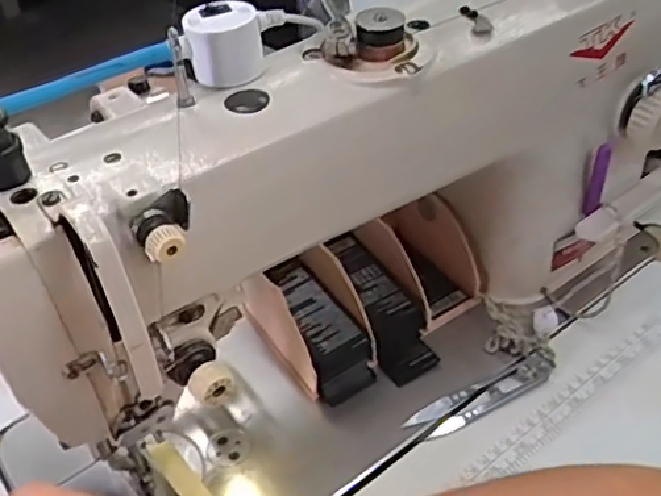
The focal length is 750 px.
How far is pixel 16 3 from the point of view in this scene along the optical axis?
1858 millimetres

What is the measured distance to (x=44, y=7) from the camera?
187.3cm

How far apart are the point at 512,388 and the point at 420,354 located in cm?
6.5

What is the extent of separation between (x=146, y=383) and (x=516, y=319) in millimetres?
286

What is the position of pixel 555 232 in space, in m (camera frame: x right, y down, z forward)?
(0.156, -0.011, 0.518)

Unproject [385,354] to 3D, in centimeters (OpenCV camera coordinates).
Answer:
(3.7, 7.2, 50.7)

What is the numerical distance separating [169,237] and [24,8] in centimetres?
183.8

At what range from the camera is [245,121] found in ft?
1.171

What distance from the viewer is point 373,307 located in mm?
512

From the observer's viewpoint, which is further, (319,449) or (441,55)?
(319,449)

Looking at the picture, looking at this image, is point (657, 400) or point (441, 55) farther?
point (657, 400)

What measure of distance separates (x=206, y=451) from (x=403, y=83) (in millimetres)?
263

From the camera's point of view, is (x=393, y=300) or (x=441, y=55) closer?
(x=441, y=55)

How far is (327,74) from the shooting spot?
0.374 m

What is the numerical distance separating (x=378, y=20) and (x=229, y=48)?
0.078m

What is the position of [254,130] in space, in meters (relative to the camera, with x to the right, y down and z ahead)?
(-0.035, -0.055, 0.355)

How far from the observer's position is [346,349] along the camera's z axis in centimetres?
48.6

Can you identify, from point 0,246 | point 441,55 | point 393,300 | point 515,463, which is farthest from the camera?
point 393,300

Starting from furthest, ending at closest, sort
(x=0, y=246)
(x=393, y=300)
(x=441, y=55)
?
(x=393, y=300), (x=441, y=55), (x=0, y=246)

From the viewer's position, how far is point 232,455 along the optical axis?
476 millimetres

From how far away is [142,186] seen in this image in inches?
12.56

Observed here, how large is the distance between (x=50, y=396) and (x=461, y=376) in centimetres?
27.4

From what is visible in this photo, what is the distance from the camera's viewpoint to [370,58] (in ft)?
1.265
